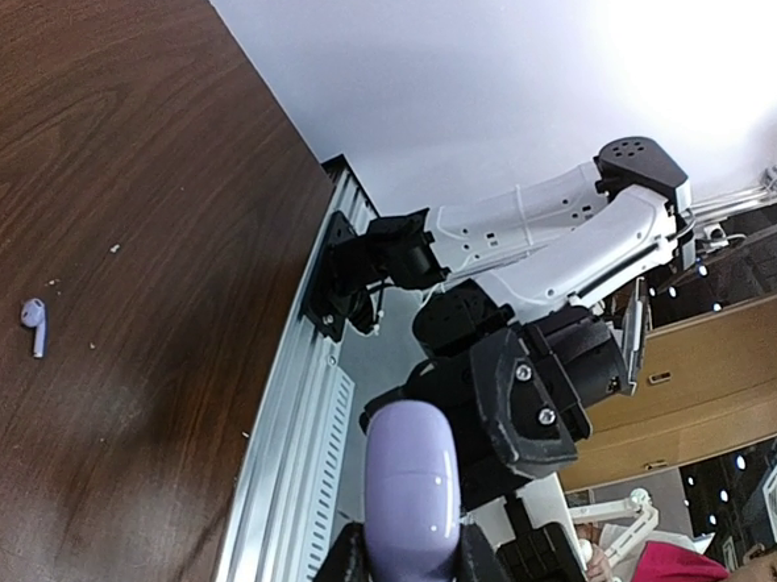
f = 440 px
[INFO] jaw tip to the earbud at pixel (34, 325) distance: 9.9in
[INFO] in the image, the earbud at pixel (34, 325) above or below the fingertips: above
